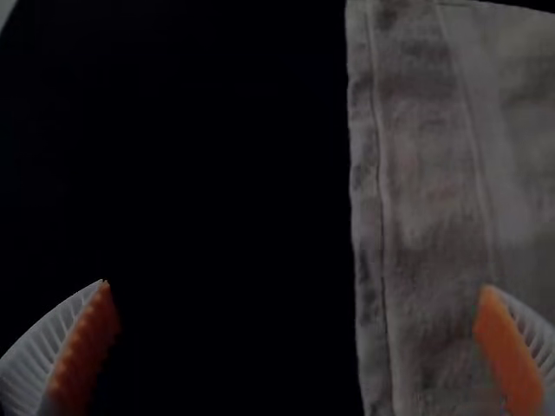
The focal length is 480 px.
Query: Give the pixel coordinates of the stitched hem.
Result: (381,209)
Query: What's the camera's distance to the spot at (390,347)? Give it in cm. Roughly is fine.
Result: Roughly 20 centimeters.
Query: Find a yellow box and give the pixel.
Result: No yellow box in this image.
